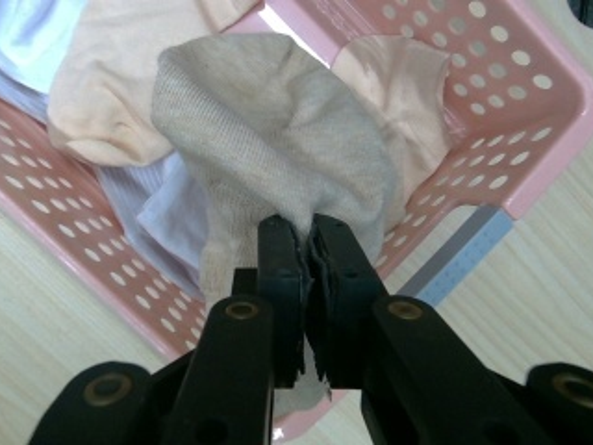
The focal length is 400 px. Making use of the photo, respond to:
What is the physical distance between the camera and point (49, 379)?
0.767 ft

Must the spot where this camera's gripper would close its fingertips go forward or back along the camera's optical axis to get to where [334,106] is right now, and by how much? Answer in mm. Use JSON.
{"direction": "forward", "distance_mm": 18}

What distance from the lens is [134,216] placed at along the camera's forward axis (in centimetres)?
21.8

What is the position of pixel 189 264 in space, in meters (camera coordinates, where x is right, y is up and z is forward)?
(-0.058, -0.023, 0.213)

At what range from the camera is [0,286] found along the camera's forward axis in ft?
0.74

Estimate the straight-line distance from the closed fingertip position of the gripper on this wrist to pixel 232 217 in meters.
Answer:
0.03

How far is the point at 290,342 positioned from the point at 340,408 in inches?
8.13

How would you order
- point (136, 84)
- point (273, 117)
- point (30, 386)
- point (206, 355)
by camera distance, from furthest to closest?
point (30, 386) > point (136, 84) > point (273, 117) > point (206, 355)

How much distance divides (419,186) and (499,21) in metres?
0.10

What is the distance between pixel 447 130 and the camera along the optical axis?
0.25m

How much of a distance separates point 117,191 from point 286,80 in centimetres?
13.9

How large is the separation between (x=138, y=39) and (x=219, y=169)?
0.473ft

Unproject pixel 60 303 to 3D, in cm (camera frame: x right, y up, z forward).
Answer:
(-14.4, -4.9, 23.2)

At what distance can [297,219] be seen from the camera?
0.376ft

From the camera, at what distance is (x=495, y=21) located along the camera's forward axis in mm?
187

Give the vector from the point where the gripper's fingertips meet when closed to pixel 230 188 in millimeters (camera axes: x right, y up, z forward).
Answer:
(-20, 19, 10)

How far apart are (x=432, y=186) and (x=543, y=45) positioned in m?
0.09

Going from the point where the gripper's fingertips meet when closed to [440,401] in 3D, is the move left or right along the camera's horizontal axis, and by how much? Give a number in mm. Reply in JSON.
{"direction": "right", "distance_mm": 19}

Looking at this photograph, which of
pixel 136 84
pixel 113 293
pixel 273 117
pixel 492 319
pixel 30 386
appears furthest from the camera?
pixel 492 319

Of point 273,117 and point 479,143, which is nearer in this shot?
point 273,117

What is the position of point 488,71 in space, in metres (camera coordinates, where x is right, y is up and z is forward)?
(0.097, 0.077, 0.212)

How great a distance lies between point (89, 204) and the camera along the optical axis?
213 mm

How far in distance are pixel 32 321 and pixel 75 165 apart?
3.88 inches

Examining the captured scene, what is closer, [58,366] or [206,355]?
[206,355]

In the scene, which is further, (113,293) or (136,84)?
(136,84)

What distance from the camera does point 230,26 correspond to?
23.6 cm

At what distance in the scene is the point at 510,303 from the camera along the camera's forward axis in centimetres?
27.5
